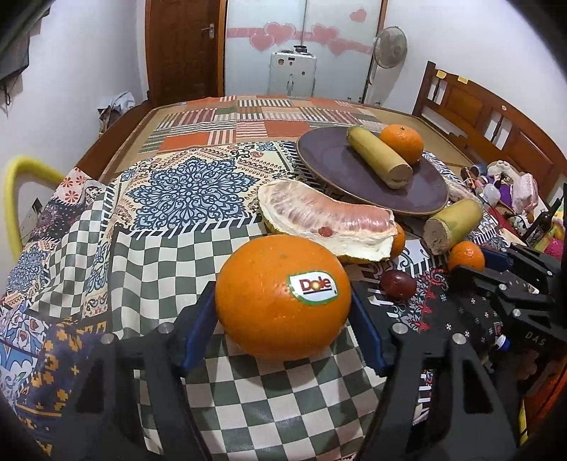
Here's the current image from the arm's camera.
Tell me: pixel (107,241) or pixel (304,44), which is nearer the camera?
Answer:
pixel (107,241)
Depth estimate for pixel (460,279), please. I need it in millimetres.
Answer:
around 128 mm
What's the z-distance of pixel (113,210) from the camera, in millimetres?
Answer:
around 199 mm
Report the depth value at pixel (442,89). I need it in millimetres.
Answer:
around 1014 mm
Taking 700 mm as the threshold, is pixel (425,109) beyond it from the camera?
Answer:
yep
